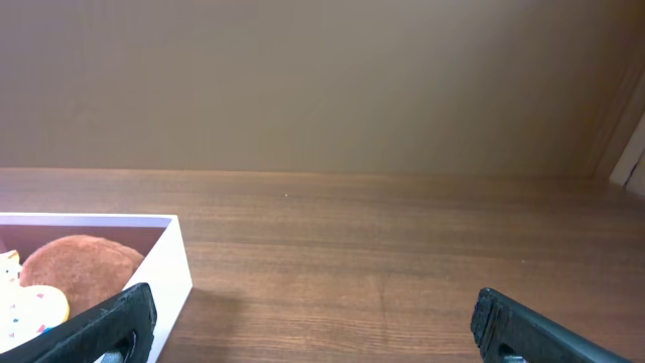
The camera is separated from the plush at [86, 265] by 10.5 inches.
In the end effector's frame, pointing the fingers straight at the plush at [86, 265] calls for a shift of 7.6 inches left and 4.1 inches down.
